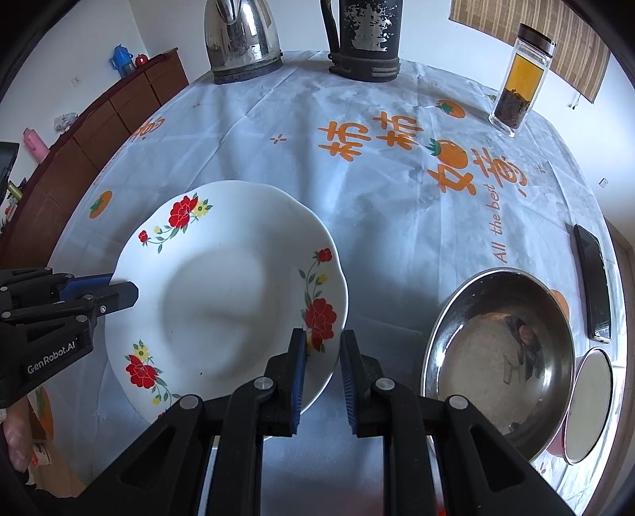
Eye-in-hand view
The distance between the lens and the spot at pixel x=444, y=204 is 20.7 cm.
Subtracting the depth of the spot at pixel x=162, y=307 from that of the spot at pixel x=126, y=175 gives 10.6 cm.
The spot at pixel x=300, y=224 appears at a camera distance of 15.2 cm.
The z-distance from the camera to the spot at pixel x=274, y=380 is 8.1 cm.
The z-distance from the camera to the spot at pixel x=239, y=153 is 25.0 cm.
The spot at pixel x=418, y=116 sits 27.3 cm from the camera.
